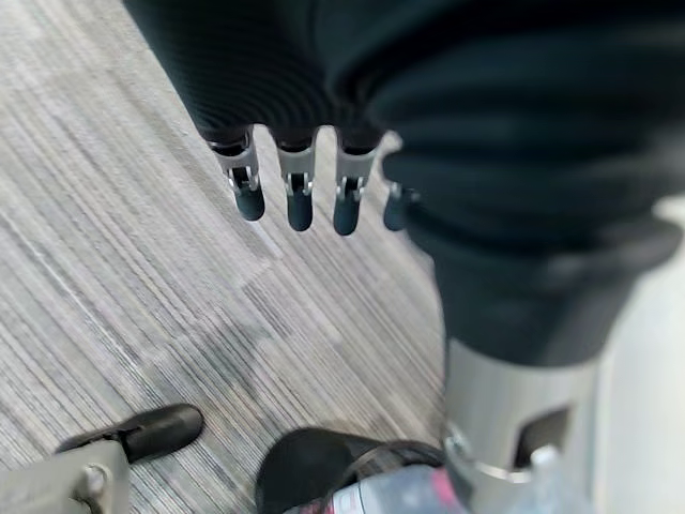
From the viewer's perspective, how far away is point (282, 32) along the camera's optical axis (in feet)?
0.20

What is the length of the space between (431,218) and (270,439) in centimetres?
52.5

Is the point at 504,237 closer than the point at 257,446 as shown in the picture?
Yes

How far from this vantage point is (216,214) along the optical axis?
0.54m

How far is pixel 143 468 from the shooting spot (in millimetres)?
444

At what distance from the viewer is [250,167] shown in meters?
0.16

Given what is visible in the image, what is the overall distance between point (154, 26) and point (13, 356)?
545mm

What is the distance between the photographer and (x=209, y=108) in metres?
0.09

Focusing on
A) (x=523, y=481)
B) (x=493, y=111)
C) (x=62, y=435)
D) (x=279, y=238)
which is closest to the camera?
(x=493, y=111)

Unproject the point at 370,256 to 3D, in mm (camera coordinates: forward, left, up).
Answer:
(634, -40, 38)

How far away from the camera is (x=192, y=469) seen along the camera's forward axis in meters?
0.46

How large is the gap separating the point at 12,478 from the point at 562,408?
0.32 metres

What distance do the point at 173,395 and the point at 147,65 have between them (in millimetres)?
525

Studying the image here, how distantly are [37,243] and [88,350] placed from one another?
160mm

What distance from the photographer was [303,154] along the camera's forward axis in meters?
0.15

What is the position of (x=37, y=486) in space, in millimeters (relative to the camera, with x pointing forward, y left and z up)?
(206, 195, -132)

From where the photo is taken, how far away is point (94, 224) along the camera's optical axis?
1.564ft

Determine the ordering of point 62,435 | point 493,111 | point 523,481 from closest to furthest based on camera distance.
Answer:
point 493,111, point 523,481, point 62,435

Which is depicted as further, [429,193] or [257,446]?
[257,446]

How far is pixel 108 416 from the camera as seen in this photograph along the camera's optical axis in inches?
17.35

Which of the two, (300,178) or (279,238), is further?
(279,238)

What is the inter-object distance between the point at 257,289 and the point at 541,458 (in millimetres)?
487

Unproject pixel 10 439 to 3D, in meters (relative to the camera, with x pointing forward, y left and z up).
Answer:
(0.398, 0.410, -0.197)
